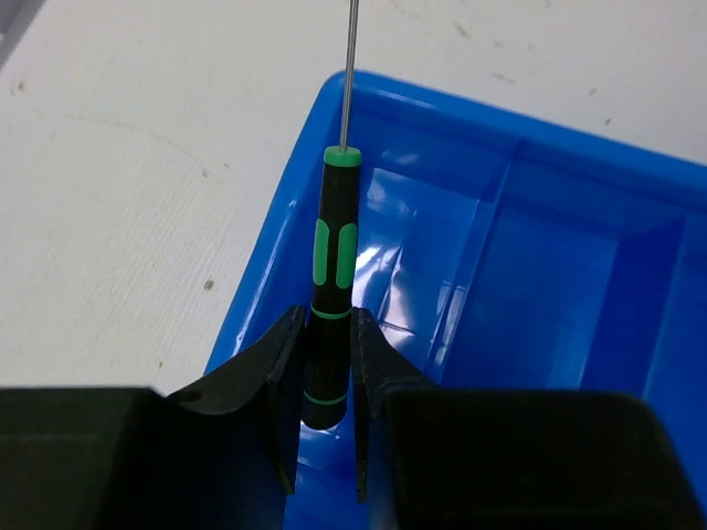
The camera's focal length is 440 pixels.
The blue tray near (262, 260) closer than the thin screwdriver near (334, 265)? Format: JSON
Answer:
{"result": false}
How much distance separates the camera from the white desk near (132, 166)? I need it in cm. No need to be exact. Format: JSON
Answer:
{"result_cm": 29}
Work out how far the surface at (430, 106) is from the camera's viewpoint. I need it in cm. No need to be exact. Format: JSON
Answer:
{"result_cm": 19}
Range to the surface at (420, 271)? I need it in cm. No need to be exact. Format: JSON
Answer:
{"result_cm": 26}
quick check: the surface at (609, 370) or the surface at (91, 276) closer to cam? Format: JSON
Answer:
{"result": "surface at (609, 370)"}
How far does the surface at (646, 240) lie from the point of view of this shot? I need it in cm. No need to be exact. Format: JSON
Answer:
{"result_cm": 22}
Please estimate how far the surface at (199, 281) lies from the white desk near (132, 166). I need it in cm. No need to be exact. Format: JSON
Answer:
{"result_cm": 9}
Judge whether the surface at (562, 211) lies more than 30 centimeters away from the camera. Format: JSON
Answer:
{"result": false}
